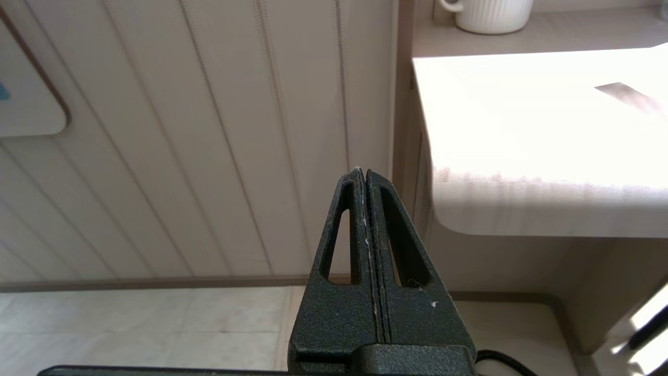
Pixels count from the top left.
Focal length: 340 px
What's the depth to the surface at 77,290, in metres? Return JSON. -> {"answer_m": 1.252}
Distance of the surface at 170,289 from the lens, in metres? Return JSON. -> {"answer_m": 1.237}
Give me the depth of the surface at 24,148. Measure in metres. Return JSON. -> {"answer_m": 0.782}
